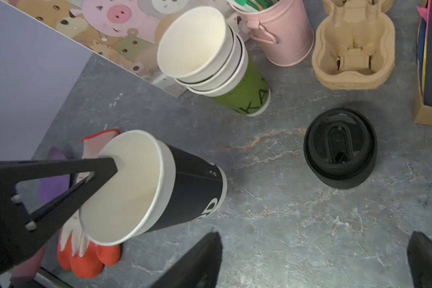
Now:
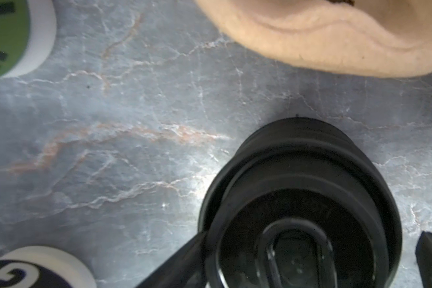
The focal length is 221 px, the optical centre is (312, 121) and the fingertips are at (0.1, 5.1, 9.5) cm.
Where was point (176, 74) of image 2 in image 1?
[302, 110]
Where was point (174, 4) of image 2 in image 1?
[304, 89]
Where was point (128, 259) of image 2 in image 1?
[272, 187]
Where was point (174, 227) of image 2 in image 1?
[293, 171]
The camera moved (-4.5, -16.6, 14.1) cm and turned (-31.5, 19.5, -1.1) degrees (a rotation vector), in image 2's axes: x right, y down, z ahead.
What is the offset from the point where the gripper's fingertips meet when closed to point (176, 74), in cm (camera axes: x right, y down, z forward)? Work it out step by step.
In image 1: (302, 110)
Lens distortion: small
With the camera's turn undone = (302, 110) rotated by (31.5, -19.5, 1.1) degrees = (210, -41)
Shift in y = -41 - 74 = -115 px
Pixels from centre = -41 - 121 = -162 px
Depth = (focal length * move down - pixels from centre * move ahead) / shift = (221 * (-16.6) - (-162) * 14.1) / (-115) = (-3668.6 - (-2284.2)) / (-115) = -1384.4 / (-115) = 12.0 cm
Right of the camera ~ -7.3 cm
Down from the camera ~ -2.4 cm
Offset = (right, down, depth) - fingertips = (-7.3, -2.4, 12.0) - (0.1, 5.1, 9.5) = (-7.4, -7.5, 2.5) cm
Would the fingertips close on that exact spot? no
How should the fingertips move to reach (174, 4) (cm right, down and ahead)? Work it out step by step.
In image 1: (304, 89)
Lens distortion: small
With the camera's turn undone = (304, 89) rotated by (31.5, -19.5, 1.1) degrees = (210, -76)
Shift in y = -76 - 4 = -80 px
Pixels from centre = -76 - 121 = -197 px
Depth = (focal length * move down - pixels from centre * move ahead) / shift = (221 * (-16.6) - (-197) * 14.1) / (-80) = (-3668.6 - (-2777.7)) / (-80) = -890.9 / (-80) = 11.1 cm
Right of the camera ~ -6.9 cm
Down from the camera ~ -5.5 cm
Offset = (right, down, depth) - fingertips = (-6.9, -5.5, 11.1) - (0.1, 5.1, 9.5) = (-7.0, -10.6, 1.6) cm
Would the fingertips close on that exact spot? no
